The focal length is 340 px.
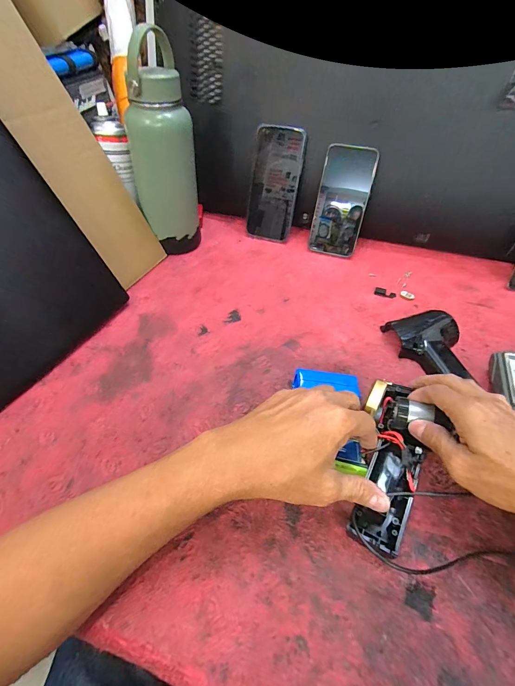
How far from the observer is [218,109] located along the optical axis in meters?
0.56

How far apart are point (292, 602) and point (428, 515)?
13.3 centimetres

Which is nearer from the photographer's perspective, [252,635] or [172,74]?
[252,635]

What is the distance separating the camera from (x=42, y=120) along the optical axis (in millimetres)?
393

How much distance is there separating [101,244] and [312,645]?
0.47 meters

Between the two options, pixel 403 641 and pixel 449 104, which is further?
pixel 449 104

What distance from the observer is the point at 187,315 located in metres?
0.46

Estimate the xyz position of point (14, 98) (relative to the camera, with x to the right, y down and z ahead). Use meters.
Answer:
(-0.264, -0.265, 0.371)

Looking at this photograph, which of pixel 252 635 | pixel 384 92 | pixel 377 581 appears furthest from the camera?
pixel 384 92

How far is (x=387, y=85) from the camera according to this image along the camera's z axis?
1.555ft

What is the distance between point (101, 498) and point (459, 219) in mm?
610

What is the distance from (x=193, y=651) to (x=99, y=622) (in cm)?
7.0

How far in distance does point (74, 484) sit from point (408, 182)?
59.5cm

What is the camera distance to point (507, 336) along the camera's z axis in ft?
1.45

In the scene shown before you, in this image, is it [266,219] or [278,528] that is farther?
[266,219]

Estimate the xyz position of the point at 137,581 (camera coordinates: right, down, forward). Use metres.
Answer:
(-0.088, 0.175, 0.250)

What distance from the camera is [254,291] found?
0.48 m

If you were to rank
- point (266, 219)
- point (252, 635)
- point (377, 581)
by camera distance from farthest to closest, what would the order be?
point (266, 219), point (377, 581), point (252, 635)

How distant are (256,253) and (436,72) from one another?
0.34 m

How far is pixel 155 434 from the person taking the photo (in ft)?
1.11

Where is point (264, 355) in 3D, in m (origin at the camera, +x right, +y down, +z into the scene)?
(0.008, 0.014, 0.395)

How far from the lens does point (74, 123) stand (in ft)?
1.42

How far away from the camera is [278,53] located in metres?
0.50
